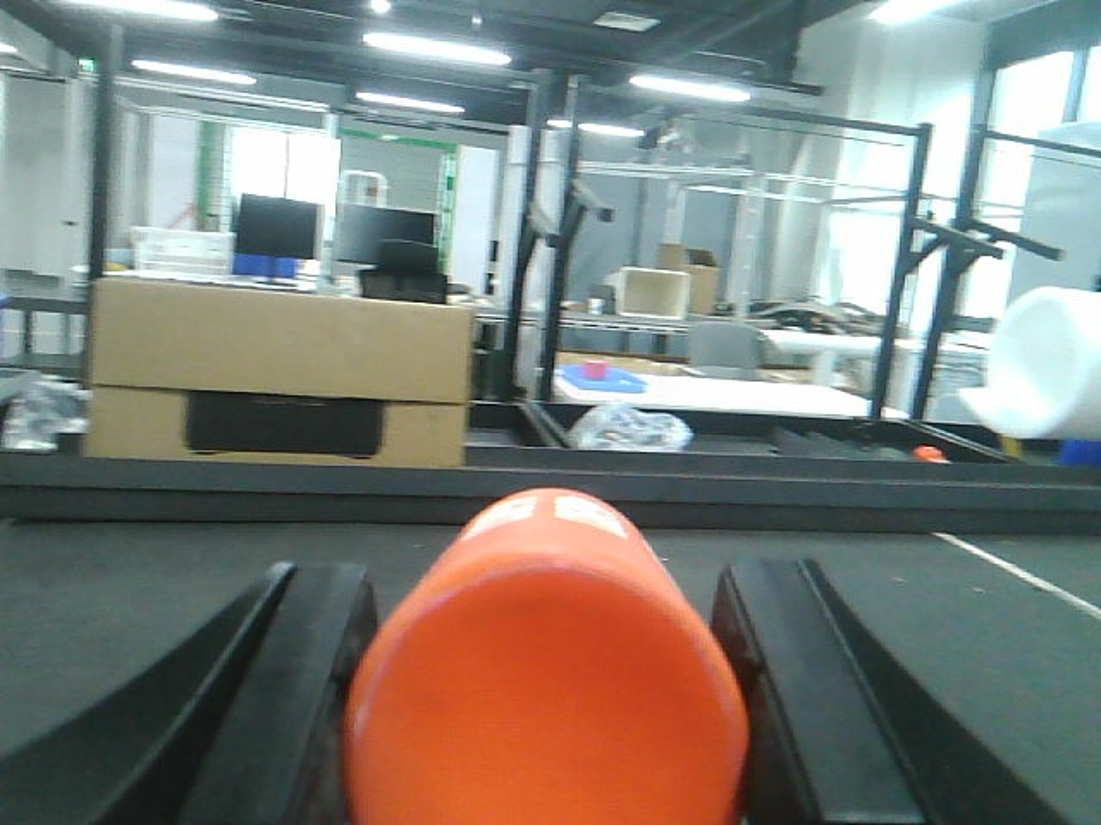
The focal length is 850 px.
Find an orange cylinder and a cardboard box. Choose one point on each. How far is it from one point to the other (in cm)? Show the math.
Orange cylinder: at (544, 683), depth ≈ 9.3 cm
Cardboard box: at (209, 373), depth ≈ 109.4 cm
Offset across the image ≈ 41.2 cm
Depth offset = 109.4 - 9.3 = 100.1 cm
Distance = √(offset across the image² + depth offset²) = √(41.2² + 100.1²) = 108.2 cm
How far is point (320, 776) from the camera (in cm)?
8.2
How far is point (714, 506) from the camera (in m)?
1.180
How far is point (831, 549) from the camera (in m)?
1.156
